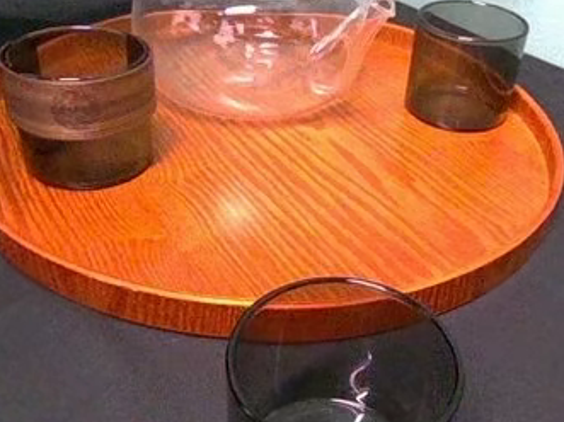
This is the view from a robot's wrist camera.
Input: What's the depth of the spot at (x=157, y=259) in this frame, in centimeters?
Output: About 29.8 cm from the camera.
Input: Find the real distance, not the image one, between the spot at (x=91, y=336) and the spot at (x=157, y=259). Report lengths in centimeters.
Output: The distance is about 4.9 cm.
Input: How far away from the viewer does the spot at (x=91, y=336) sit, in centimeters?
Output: Approximately 26.2 cm.
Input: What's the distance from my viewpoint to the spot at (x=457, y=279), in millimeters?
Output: Its depth is about 274 mm.
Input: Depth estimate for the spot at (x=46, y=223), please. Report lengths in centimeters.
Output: Its depth is about 31.4 cm.
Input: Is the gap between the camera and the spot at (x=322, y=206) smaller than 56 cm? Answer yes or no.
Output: yes
